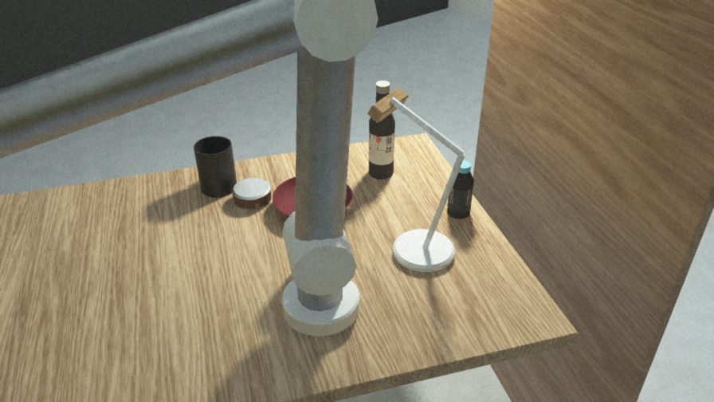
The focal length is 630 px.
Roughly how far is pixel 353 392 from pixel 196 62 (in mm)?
564

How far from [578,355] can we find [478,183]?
0.564 metres

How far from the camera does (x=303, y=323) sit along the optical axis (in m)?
1.077

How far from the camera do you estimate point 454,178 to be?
1.128 m

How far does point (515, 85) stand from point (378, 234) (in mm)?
508

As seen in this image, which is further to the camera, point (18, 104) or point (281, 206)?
point (281, 206)

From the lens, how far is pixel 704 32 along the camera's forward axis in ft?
3.043

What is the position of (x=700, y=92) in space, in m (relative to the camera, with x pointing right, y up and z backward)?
(0.518, 0.164, -0.953)

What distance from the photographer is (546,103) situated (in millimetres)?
1376

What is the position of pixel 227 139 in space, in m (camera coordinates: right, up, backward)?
(-0.292, 0.138, -1.426)

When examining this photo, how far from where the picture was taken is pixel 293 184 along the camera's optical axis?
143.7 centimetres

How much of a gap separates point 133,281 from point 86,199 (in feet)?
1.094

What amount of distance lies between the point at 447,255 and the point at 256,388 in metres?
0.452

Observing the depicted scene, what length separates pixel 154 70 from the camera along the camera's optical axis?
0.786 metres

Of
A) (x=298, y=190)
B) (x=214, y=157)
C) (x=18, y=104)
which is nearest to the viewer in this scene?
(x=18, y=104)

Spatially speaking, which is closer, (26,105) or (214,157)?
(26,105)

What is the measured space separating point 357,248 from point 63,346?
564mm

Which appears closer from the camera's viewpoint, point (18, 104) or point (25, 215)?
point (18, 104)

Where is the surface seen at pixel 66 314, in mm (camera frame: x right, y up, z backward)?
(-523, -204, -1136)

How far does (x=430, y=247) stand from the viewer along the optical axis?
125.9 centimetres

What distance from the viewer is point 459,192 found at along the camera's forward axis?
4.353ft

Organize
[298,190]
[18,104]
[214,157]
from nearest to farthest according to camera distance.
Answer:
1. [18,104]
2. [298,190]
3. [214,157]

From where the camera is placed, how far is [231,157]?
1.410 m
